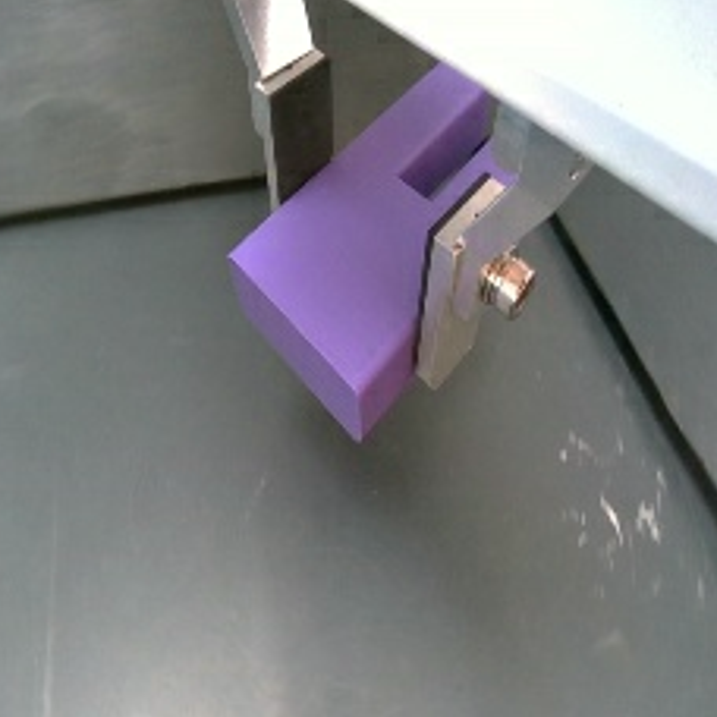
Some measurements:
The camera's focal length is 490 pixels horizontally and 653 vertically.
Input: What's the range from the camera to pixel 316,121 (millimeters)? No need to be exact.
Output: 140 mm.
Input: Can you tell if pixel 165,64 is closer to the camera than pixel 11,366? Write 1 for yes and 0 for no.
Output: 0
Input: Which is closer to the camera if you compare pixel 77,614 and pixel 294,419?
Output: Pixel 77,614.
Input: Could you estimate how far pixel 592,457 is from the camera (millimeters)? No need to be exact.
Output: 209 mm.
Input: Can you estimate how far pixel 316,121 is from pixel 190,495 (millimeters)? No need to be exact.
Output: 113 mm.
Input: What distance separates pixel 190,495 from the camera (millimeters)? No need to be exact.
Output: 184 mm.
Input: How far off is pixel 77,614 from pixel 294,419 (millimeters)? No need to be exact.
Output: 93 mm.
